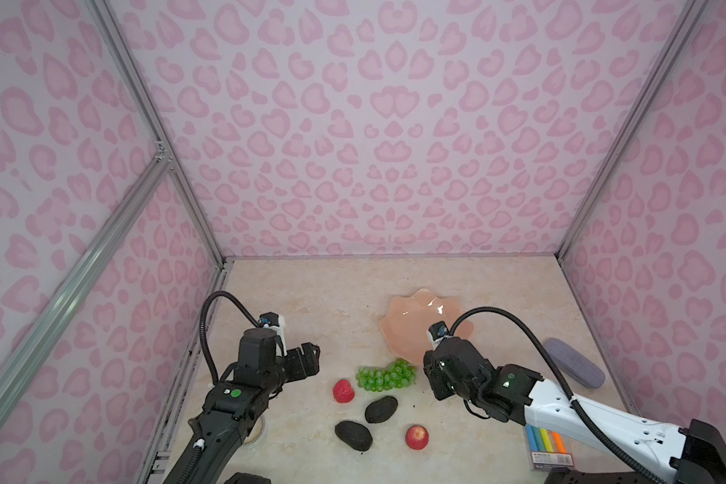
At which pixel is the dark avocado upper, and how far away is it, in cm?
(379, 410), 84.9 cm
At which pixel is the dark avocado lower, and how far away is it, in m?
(357, 436), 0.807 m
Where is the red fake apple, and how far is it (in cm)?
(416, 437), 81.2 cm
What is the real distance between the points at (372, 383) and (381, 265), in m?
0.450
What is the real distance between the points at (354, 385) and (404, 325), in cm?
22.4
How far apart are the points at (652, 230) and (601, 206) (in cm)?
20.4
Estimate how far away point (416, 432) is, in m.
0.814
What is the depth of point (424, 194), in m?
1.081
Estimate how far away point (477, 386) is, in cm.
59.6
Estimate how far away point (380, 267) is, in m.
1.209
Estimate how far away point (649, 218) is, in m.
0.894
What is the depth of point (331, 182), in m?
1.053
